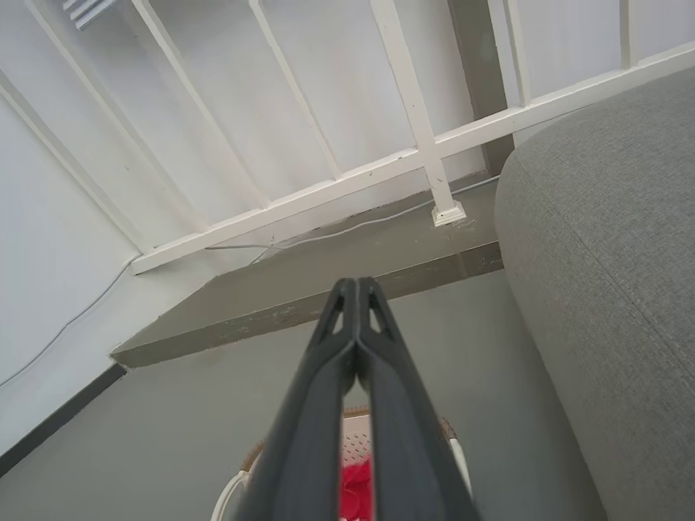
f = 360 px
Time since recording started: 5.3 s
Input: Checking: how far is the laundry basket located at [355, 438] from my camera right now?
Output: 18.2 inches
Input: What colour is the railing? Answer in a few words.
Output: White
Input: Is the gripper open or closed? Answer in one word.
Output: Closed
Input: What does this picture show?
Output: A dark gripper points toward a light-coloured basket with something red inside, on a grey floor beside a grey upholstered piece of furniture and a white railing.
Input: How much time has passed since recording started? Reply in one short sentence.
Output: 5.3 seconds have passed since recording started.
Input: Please report the distance between the lens and the surface at [450, 233].
Output: 30.8 inches
Input: I'd like the distance from the camera to the surface at [129, 375].
Output: 40.6 inches
Input: Tell me the distance from the camera to the surface at [200, 238].
Output: 36.0 inches
